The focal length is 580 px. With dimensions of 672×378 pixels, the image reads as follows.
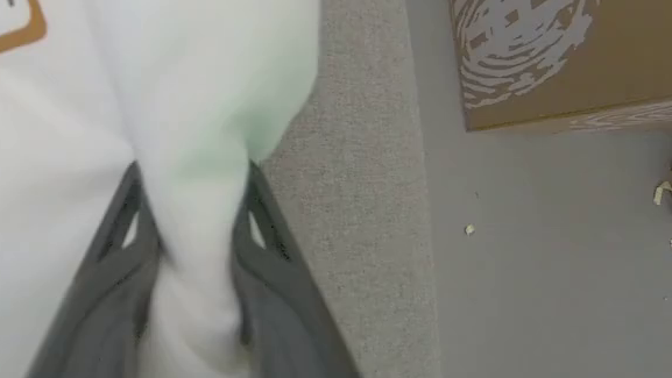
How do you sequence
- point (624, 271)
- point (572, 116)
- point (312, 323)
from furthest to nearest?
point (624, 271)
point (572, 116)
point (312, 323)

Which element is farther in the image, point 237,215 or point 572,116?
point 572,116

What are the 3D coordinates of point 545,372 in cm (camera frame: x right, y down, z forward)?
(25.8, 23.0, 85.5)

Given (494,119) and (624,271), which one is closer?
(494,119)

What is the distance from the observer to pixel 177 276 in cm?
8.0

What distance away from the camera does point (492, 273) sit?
2.679 feet

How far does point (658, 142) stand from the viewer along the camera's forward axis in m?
1.058

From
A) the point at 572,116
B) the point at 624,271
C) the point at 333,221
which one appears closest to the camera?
the point at 333,221

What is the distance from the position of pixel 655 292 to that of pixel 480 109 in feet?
1.416

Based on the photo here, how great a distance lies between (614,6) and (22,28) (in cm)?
70.7

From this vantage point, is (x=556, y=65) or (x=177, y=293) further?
(x=556, y=65)

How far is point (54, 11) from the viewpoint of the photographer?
86 mm

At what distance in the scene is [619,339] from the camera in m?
0.952

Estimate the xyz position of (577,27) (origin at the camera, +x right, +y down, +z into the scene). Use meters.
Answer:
(0.269, -0.187, 0.710)

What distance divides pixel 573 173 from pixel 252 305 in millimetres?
924

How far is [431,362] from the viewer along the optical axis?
1.058 feet

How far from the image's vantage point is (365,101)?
284mm

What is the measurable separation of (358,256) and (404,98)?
0.089 m

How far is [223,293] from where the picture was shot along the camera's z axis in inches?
3.15

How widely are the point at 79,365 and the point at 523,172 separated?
2.805 ft

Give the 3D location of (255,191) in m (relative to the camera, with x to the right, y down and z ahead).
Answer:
(-0.012, 0.000, 0.087)

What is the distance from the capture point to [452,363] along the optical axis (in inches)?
29.83

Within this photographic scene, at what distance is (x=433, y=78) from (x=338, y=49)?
54.2 centimetres
